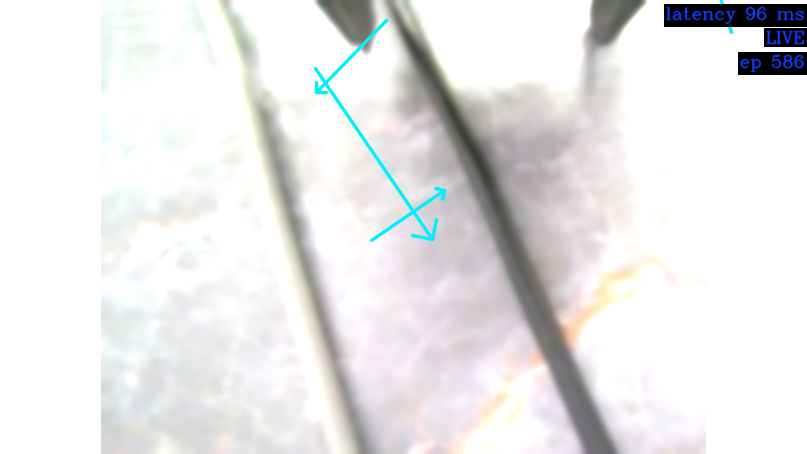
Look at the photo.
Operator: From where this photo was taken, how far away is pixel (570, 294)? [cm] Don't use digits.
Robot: Eight centimetres
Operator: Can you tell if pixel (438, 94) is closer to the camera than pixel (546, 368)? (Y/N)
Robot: N
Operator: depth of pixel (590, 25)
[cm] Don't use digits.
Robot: Nine centimetres
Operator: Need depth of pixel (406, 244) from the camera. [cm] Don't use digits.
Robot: Ten centimetres
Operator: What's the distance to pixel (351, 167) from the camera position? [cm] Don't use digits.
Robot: Eleven centimetres
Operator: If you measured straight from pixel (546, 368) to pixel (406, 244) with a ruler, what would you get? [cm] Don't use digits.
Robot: Five centimetres
